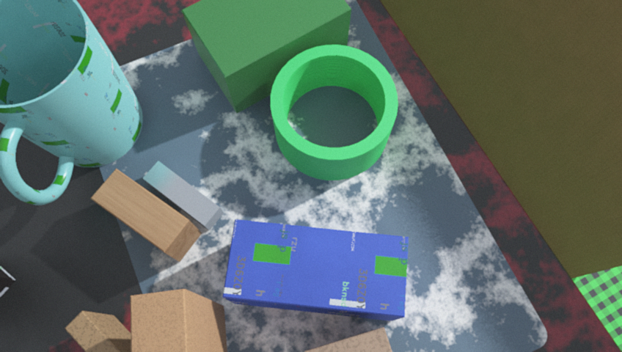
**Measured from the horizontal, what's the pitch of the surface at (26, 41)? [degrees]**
approx. 88°

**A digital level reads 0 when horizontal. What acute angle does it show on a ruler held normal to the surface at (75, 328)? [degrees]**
approx. 90°

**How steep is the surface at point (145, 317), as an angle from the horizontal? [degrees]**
approx. 0°

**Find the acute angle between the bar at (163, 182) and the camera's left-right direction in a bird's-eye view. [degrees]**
approx. 37°

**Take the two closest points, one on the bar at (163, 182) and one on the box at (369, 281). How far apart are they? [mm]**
approx. 25mm

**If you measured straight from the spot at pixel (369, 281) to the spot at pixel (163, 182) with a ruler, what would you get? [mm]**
approx. 174mm

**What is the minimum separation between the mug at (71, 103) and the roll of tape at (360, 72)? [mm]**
approx. 107mm

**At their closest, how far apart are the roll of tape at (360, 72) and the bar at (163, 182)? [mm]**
approx. 66mm

